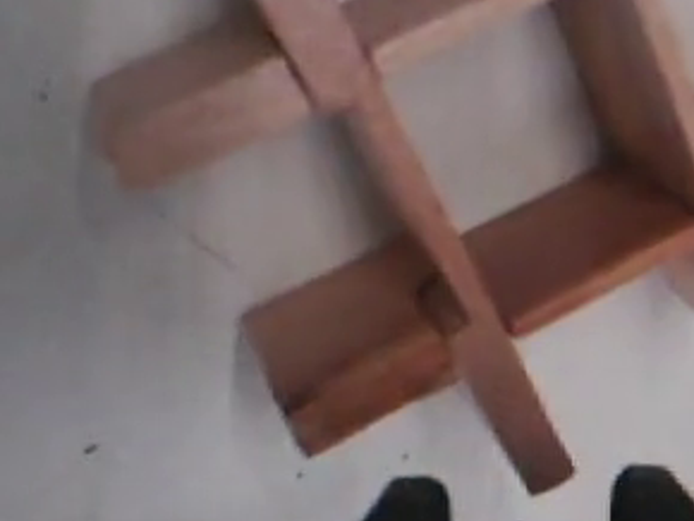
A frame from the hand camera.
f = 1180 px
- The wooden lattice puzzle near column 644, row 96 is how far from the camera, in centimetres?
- about 12.8 centimetres
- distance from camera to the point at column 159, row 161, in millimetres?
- about 119 millimetres
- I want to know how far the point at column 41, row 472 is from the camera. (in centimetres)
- about 14.3 centimetres
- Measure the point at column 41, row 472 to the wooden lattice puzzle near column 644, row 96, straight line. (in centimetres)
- about 8.2 centimetres
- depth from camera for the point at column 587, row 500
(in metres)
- about 0.163 metres
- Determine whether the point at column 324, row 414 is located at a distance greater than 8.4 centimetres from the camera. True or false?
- true
